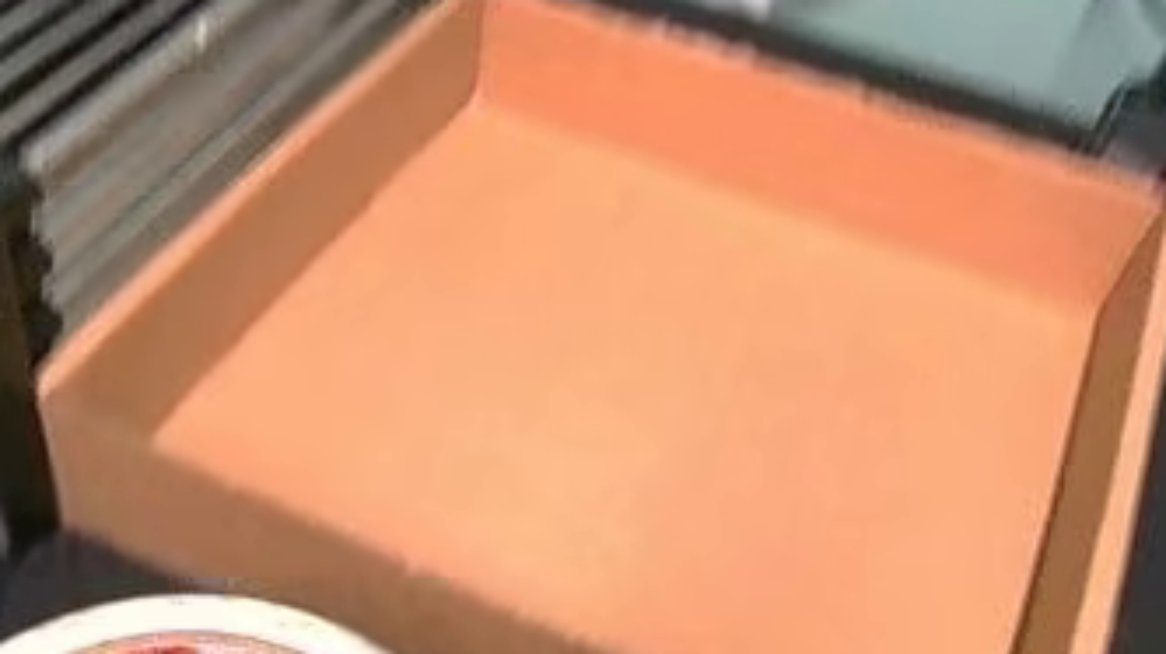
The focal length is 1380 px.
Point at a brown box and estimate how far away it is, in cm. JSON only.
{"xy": [677, 382], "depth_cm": 33.5}
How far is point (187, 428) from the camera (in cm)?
31.5
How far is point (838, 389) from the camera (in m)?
0.337
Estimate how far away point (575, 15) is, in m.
0.387
